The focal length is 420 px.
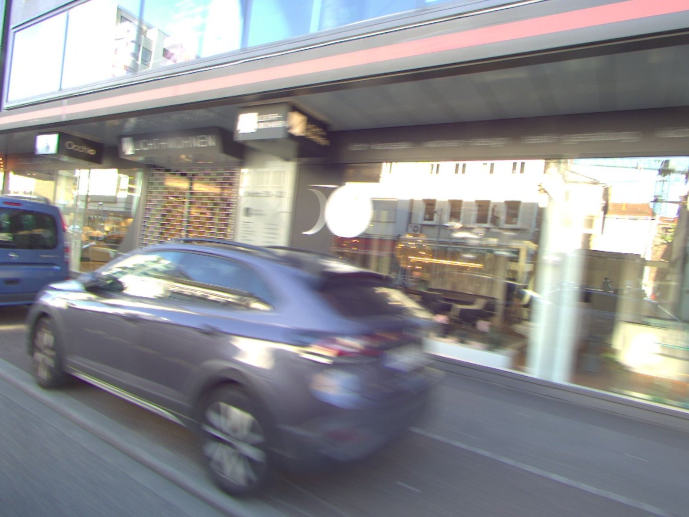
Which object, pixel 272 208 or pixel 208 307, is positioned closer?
pixel 208 307

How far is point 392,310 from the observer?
2856 millimetres

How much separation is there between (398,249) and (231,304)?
893 cm

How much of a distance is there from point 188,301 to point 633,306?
10.0 metres

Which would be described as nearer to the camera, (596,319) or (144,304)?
(144,304)

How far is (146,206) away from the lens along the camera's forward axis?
10384 millimetres

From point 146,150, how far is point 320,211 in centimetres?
450

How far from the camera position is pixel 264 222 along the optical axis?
26.7ft

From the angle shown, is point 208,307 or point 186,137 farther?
point 186,137

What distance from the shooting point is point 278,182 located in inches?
315

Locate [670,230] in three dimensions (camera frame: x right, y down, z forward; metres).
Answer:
(7.24, -0.60, 9.17)

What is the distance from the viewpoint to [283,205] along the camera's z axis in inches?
310

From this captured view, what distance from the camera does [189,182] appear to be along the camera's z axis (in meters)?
11.3

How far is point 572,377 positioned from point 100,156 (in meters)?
11.1

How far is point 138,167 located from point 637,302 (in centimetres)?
1216

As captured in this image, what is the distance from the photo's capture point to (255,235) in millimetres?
8226

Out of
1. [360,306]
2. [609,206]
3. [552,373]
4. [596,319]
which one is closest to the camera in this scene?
[360,306]

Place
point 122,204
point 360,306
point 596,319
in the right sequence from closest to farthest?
point 360,306, point 596,319, point 122,204

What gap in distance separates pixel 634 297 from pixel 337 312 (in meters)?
9.61

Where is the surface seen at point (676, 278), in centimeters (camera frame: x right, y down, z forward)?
(730, 42, 905)

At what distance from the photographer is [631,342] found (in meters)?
7.04

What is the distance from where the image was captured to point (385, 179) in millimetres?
8544

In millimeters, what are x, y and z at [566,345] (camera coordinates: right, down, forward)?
(2837, 1072, 5304)
